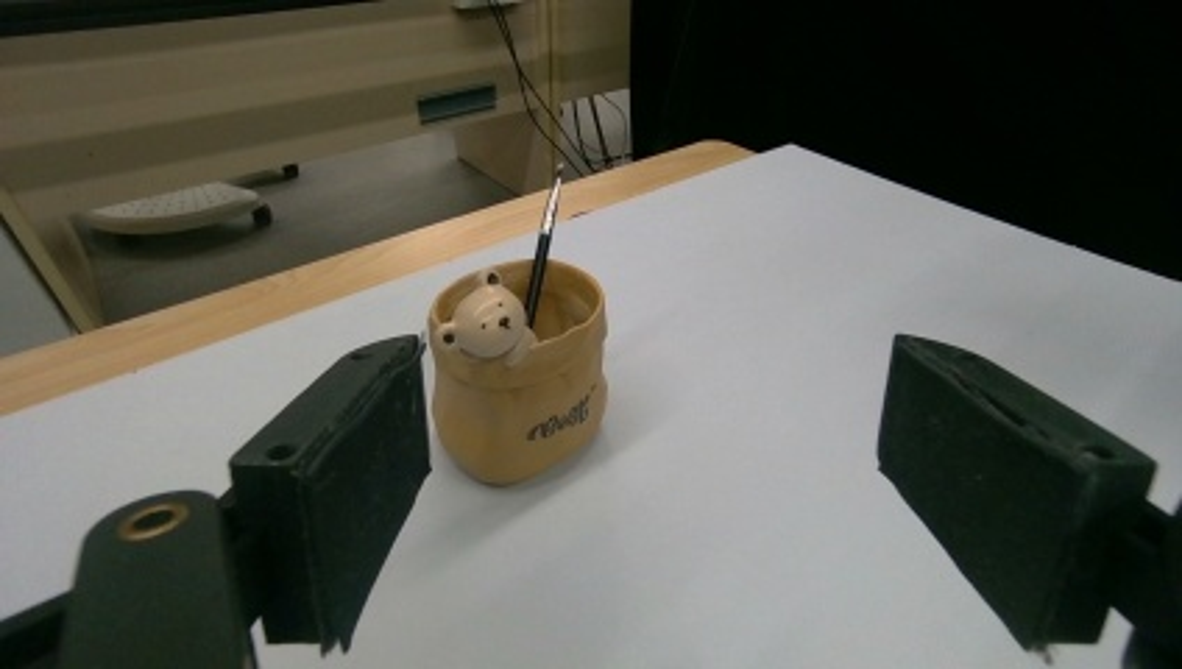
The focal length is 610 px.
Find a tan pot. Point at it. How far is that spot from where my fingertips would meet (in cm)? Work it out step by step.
Where the fingertips would meet: pixel (643, 374), depth ≈ 11.4 cm
Tan pot: pixel (519, 402), depth ≈ 25.2 cm
Ahead = object depth - fingertip depth = 25.2 - 11.4 = 13.8 cm
Right of the fingertips ≈ -4.0 cm
Down from the fingertips ≈ 2.1 cm
Total distance = √(ahead² + right² + down²) = √(13.8² + (-4.0)² + 2.1²) = 14.5 cm
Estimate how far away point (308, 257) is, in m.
1.633
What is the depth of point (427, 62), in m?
1.408
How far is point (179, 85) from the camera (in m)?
1.134
